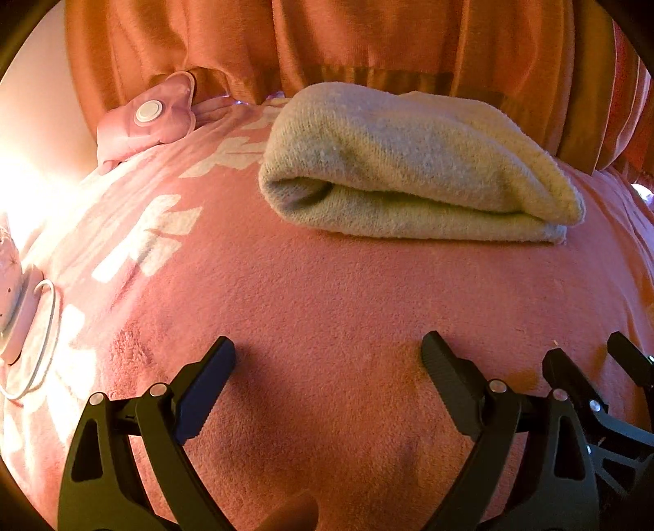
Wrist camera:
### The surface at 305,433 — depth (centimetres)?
8.5 centimetres.

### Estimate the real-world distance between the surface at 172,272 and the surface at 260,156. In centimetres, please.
17.5 centimetres.

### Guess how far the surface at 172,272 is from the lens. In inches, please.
5.7 inches.

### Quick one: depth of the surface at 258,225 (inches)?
6.8 inches.

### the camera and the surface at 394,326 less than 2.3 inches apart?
No.

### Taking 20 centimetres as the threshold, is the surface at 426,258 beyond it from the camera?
No.

